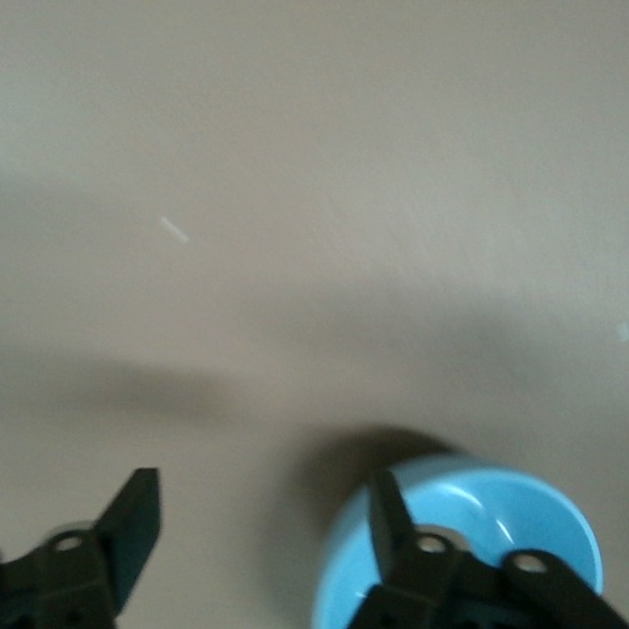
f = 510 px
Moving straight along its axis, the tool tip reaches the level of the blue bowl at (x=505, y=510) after 8 cm.
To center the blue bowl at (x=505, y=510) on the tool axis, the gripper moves 11 cm right and 4 cm down.
